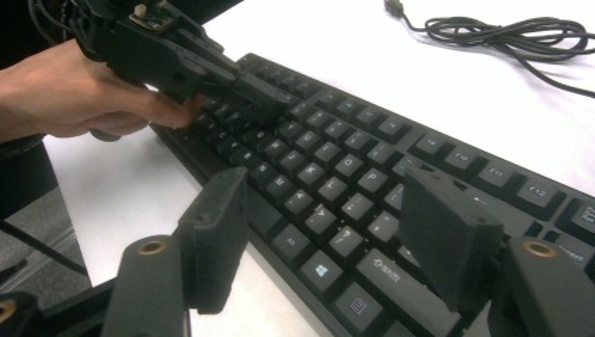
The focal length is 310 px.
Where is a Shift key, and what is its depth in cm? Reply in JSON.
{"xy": [395, 288], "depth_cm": 13.6}
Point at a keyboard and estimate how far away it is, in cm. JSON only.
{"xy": [327, 160], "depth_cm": 19.3}
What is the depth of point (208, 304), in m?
0.072
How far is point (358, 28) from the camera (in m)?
0.339
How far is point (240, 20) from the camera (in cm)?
43.9
